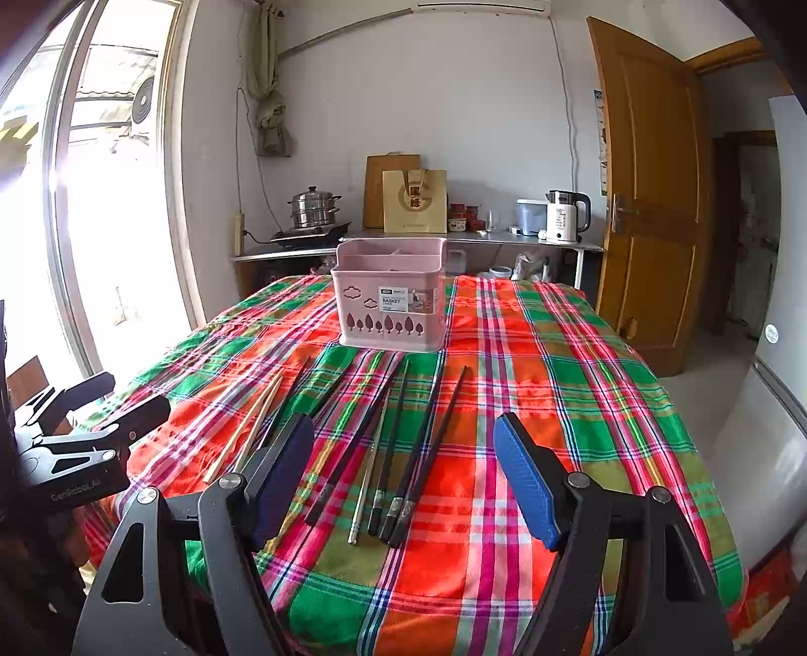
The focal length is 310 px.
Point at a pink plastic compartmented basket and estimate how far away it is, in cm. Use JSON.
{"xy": [388, 283], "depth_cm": 38.8}
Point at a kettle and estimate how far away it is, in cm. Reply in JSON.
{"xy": [561, 213], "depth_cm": 112.2}
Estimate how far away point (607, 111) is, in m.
0.852
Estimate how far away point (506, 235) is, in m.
1.396
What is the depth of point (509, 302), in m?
0.579
